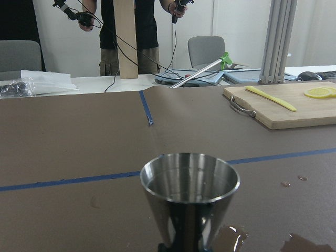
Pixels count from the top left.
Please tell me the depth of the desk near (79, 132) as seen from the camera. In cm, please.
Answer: Approx. 44.9 cm.
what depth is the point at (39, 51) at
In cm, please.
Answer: Approx. 203.3 cm.
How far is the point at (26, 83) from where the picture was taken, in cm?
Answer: Approx. 91.4 cm.
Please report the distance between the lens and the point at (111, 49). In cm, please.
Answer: Approx. 156.5 cm.
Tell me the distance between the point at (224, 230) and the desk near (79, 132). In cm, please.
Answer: Approx. 31.6 cm.
